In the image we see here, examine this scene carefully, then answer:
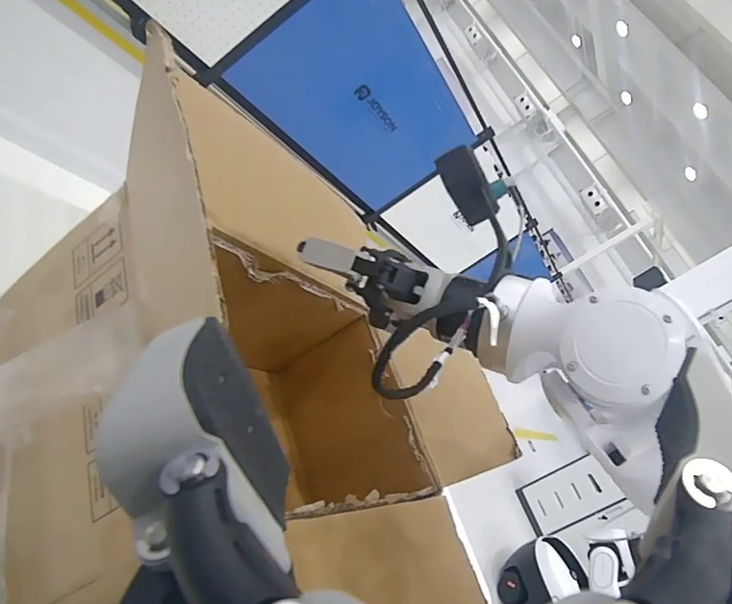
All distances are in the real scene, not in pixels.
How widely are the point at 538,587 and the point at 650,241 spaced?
230.36 inches

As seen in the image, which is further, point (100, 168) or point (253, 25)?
point (253, 25)

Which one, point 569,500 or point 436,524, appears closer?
point 436,524

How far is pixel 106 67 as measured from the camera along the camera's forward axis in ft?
6.31

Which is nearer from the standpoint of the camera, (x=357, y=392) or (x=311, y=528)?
(x=311, y=528)

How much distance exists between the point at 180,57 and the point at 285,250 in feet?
7.50

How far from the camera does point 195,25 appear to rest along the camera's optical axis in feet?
7.32

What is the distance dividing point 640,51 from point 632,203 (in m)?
2.12

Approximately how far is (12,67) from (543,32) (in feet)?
25.25

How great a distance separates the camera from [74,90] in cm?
170.8

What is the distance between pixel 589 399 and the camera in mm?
256

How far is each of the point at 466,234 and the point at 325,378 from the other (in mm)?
3615

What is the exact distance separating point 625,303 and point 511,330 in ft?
0.24

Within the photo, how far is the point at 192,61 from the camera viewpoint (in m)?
2.35

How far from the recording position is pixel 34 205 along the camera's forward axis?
1.599ft

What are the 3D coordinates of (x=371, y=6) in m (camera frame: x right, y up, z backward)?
(0.026, 1.438, -2.312)

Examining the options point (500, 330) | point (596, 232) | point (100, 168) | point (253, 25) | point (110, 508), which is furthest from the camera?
point (596, 232)

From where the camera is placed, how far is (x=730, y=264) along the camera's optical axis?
529.0 cm

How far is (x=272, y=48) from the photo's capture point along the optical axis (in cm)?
238.3

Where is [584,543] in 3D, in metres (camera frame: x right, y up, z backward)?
(1.157, -1.310, -2.220)

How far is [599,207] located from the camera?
20.819 ft

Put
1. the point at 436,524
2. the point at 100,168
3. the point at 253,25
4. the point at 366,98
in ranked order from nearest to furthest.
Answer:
the point at 436,524
the point at 100,168
the point at 253,25
the point at 366,98

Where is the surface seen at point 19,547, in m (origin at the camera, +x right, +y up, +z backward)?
(-0.204, -0.145, -0.291)
